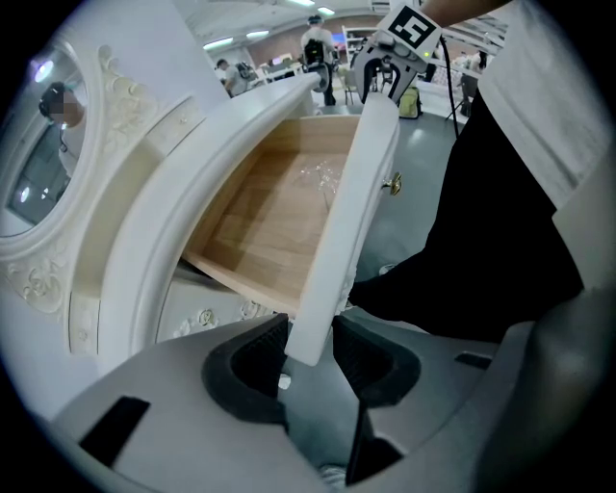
- estimated depth of the point at (x=302, y=346) (millimetres): 78
- closer: the point at (x=361, y=342) or the point at (x=296, y=271): point at (x=361, y=342)
- depth of the point at (x=305, y=328) (millimetres): 83
- the point at (x=225, y=122) to the point at (x=305, y=328) dist (millimetres): 295
- depth of the point at (x=358, y=234) (millimetres): 98
- the point at (x=225, y=122) camera distance (millimetres): 173
